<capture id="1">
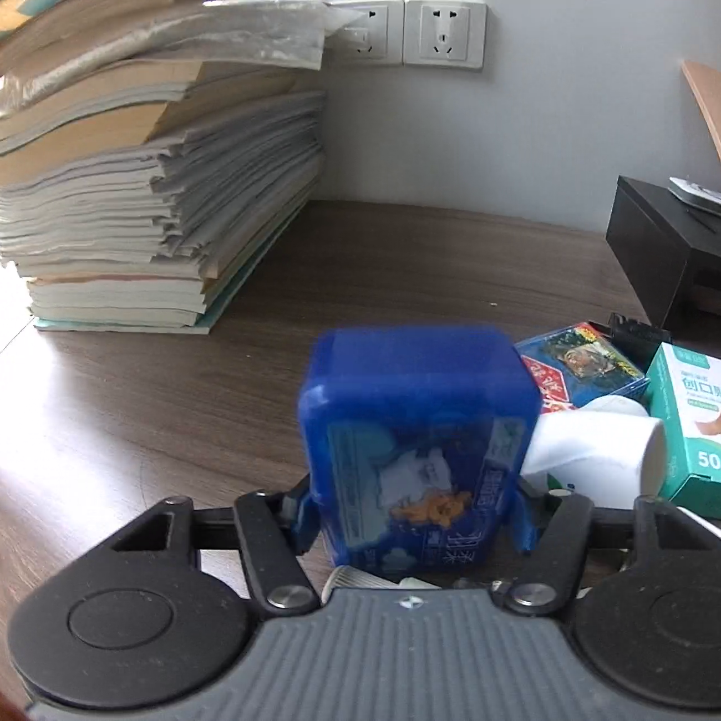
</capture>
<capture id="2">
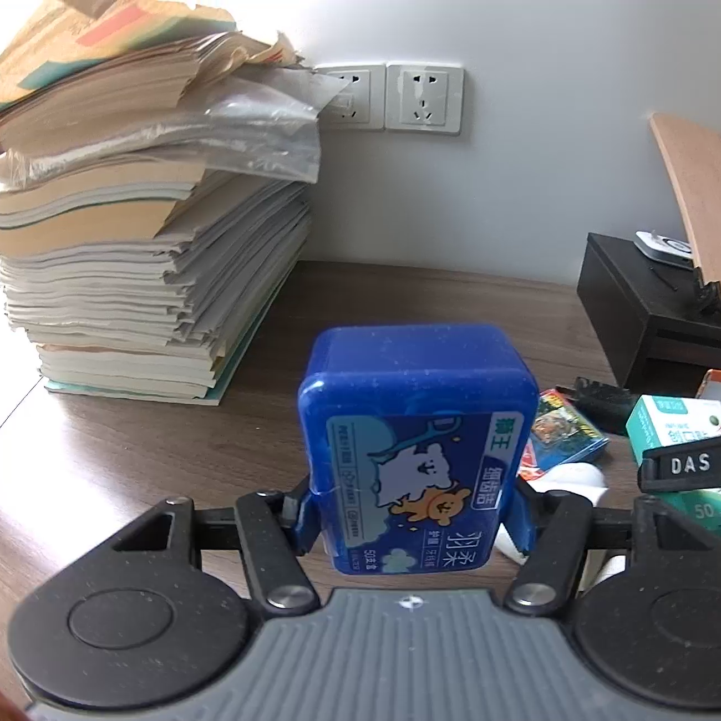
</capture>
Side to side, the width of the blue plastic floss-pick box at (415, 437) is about 0.055 m.
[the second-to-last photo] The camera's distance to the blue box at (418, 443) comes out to 0.097 m.
